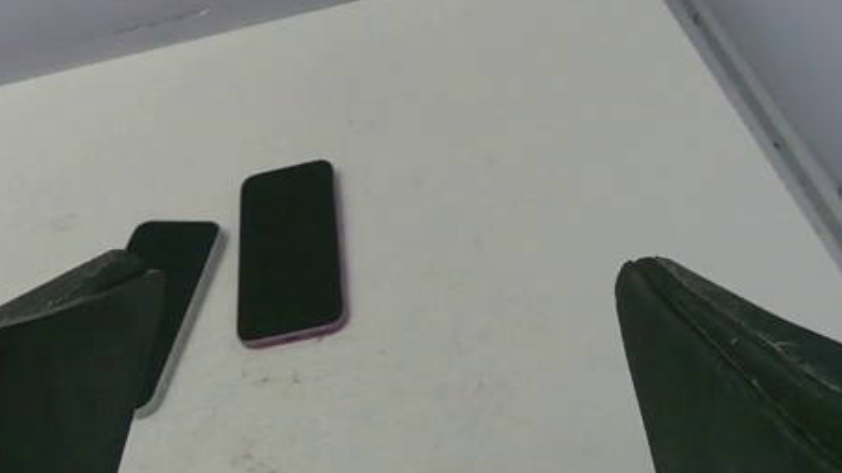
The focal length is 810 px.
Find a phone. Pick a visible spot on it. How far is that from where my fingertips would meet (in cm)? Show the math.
Where the fingertips would meet: at (382, 261), depth ≈ 14.9 cm
Phone: at (292, 279), depth ≈ 52.7 cm
Ahead = object depth − fingertip depth = 52.7 − 14.9 = 37.8 cm
Right of the fingertips ≈ -6.6 cm
Down from the fingertips ≈ 5.8 cm
Straight-line distance = √(ahead² + right² + down²) = √(37.8² + (-6.6)² + 5.8²) = 38.8 cm
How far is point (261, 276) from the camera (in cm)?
53.4
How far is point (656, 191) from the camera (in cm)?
53.1
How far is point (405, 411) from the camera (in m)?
0.456
